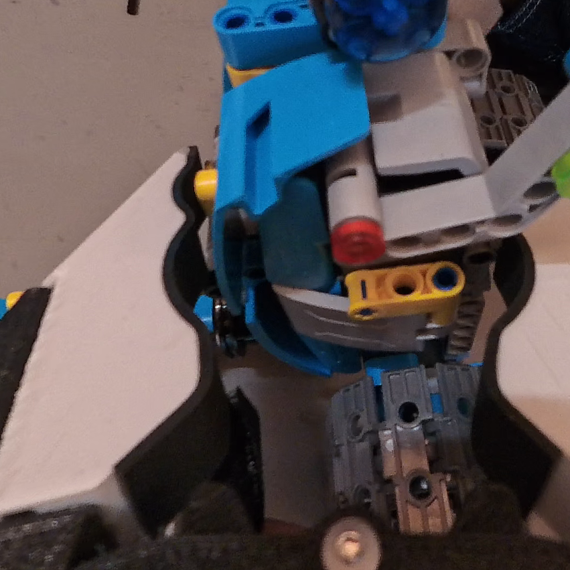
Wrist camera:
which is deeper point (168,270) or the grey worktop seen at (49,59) the grey worktop seen at (49,59)
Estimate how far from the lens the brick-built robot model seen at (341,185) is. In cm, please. ~8.0 cm
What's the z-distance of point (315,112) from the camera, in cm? ~7.8 cm
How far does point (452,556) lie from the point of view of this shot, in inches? ~2.1 in
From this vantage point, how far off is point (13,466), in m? ~0.071 m
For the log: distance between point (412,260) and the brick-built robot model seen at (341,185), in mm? ~27 mm
